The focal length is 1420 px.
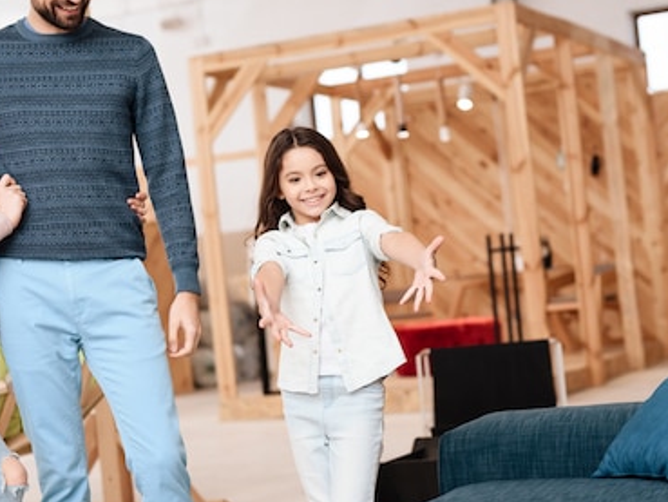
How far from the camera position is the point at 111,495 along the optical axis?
5624mm

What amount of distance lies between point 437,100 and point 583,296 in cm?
270

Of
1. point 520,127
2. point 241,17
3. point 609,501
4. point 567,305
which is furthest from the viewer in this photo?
point 241,17

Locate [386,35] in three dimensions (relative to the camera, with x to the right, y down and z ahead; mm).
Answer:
(335, -1375, 9061)

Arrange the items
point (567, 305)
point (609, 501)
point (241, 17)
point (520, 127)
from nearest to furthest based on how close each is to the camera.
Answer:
point (609, 501) → point (520, 127) → point (567, 305) → point (241, 17)

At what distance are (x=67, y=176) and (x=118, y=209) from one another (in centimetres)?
13

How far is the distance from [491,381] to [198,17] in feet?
30.8

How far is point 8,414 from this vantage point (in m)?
5.11

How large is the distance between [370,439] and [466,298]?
854 cm

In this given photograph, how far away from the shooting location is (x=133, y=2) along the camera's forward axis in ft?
47.1

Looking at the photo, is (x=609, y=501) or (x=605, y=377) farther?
(x=605, y=377)

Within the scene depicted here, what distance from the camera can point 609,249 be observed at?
12.0 m

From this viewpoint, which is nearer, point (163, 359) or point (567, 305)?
point (163, 359)

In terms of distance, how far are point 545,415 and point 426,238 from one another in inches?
363

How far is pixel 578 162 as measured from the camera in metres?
9.90

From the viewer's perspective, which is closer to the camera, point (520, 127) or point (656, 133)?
point (520, 127)

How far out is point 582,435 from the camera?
3.30 metres

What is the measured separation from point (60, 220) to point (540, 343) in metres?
2.72

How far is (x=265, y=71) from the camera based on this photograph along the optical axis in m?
9.92

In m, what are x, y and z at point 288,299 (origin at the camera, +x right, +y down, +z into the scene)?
(-0.11, 0.12, 3.60)

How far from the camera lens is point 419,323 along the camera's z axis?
10.5 meters

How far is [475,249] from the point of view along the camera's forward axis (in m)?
12.5

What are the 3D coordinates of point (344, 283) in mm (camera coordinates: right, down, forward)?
(27, 81, 3529)
